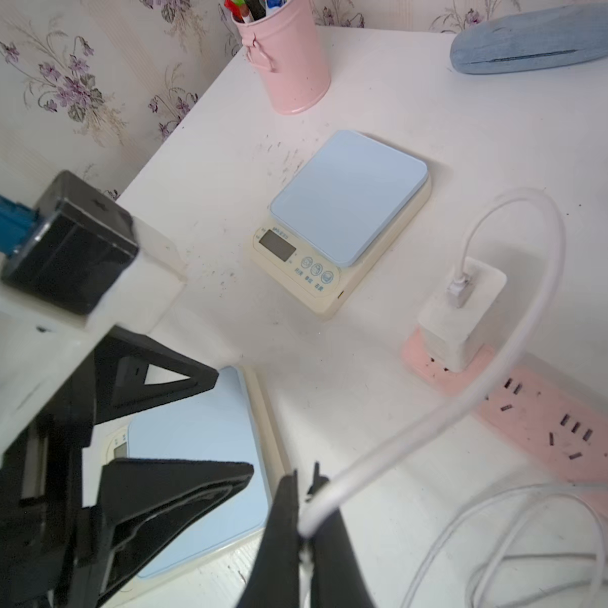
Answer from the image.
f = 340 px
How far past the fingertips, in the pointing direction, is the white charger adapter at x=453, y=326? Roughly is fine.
12 centimetres
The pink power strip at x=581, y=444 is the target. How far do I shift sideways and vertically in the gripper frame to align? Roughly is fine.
right: 17 centimetres, then down: 8 centimetres
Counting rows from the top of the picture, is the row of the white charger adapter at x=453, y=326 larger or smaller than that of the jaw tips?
smaller
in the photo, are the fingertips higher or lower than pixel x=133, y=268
lower
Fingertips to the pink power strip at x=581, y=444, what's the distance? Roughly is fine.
21 centimetres
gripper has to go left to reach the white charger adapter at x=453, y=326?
no
